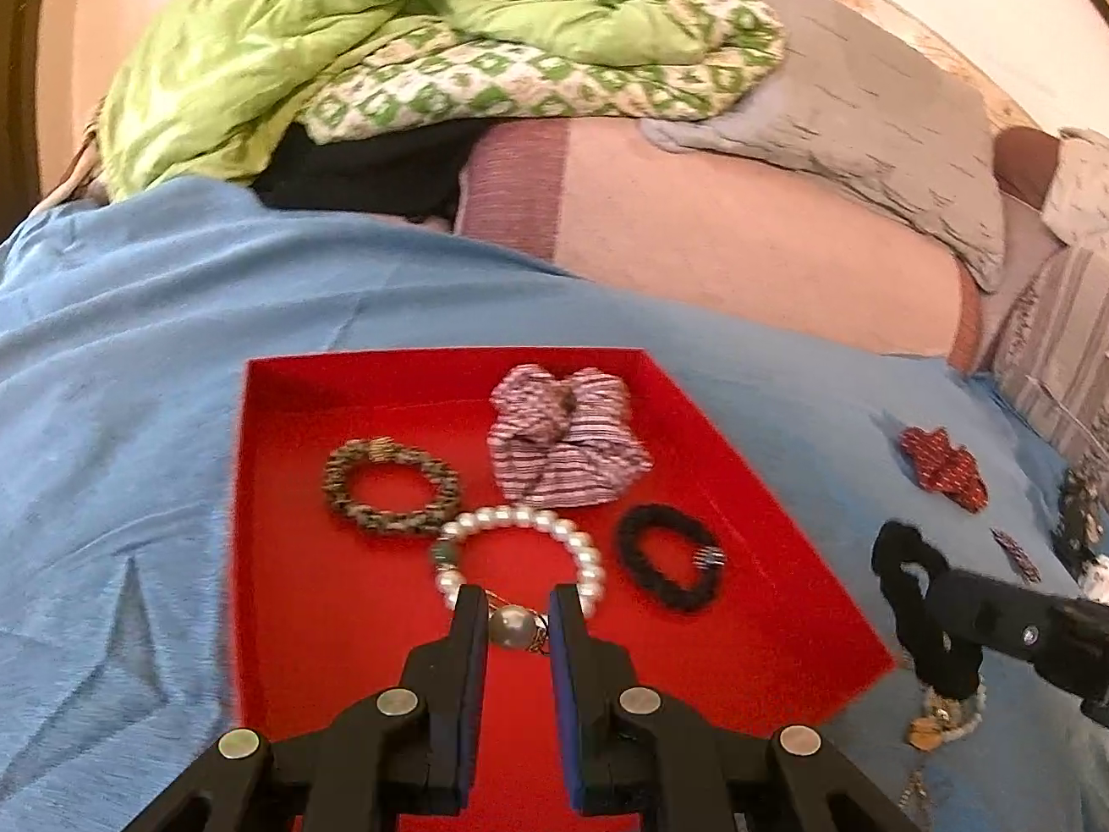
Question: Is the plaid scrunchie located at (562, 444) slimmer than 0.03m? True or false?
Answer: False.

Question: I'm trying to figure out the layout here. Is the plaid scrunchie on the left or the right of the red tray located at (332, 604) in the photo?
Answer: right

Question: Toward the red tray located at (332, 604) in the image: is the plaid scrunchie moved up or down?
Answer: down

